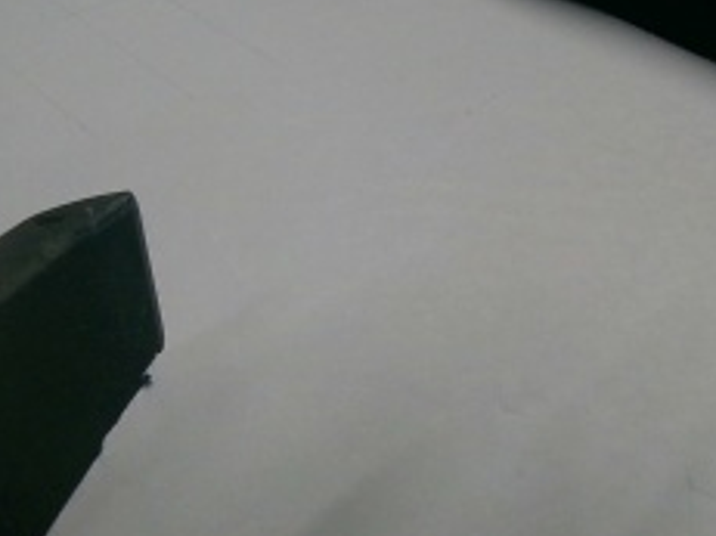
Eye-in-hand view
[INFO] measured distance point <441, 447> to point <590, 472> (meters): 0.029
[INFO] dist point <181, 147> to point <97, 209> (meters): 0.116
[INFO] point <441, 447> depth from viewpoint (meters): 0.129
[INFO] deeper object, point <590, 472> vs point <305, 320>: point <305, 320>
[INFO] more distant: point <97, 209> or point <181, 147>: point <181, 147>
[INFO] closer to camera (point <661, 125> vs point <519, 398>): point <519, 398>
